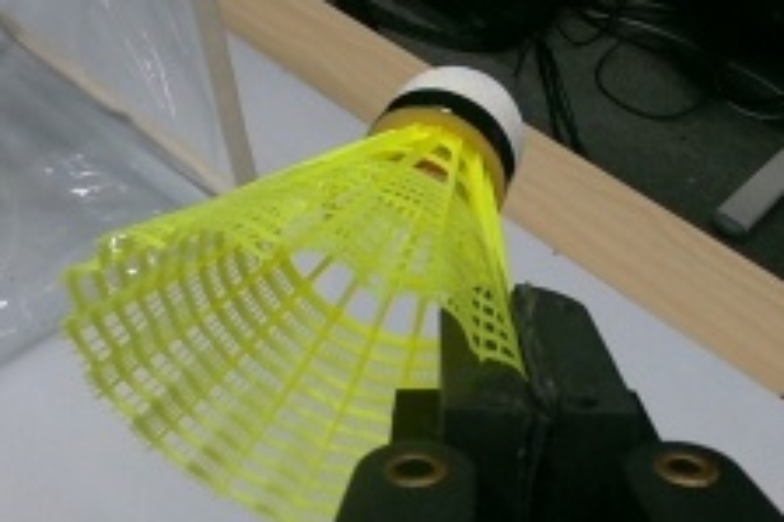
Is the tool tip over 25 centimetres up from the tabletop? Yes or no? no
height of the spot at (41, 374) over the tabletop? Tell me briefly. Its height is 0.0 centimetres.
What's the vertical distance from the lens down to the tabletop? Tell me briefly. The camera is at 26.1 centimetres.
